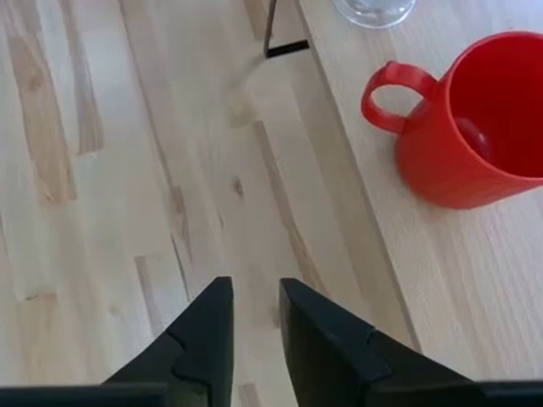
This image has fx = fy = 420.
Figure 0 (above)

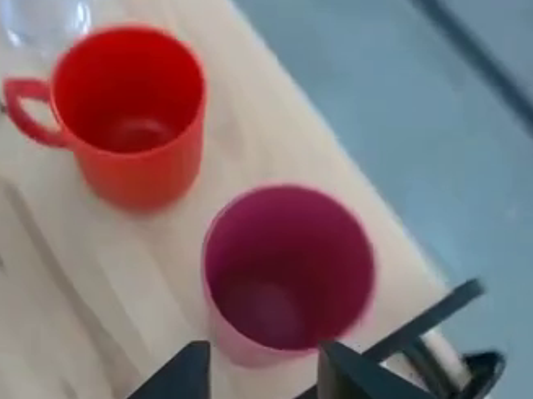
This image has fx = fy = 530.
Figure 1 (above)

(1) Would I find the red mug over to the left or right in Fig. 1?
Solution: Left
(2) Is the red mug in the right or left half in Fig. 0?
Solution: Right
